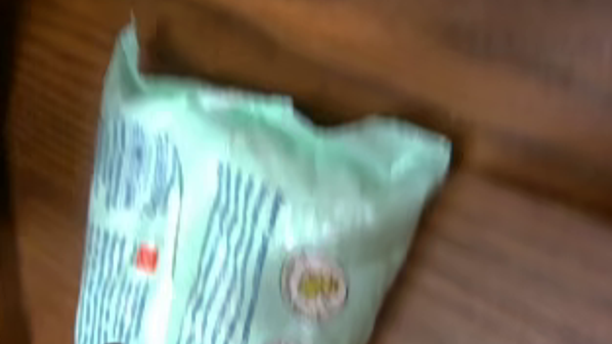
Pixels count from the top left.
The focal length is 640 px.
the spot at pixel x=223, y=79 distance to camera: 0.146 meters
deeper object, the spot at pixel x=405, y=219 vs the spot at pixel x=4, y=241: the spot at pixel x=4, y=241
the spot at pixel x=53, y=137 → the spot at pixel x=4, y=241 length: 0.057 meters
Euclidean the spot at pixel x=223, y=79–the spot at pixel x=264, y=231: 0.046 meters
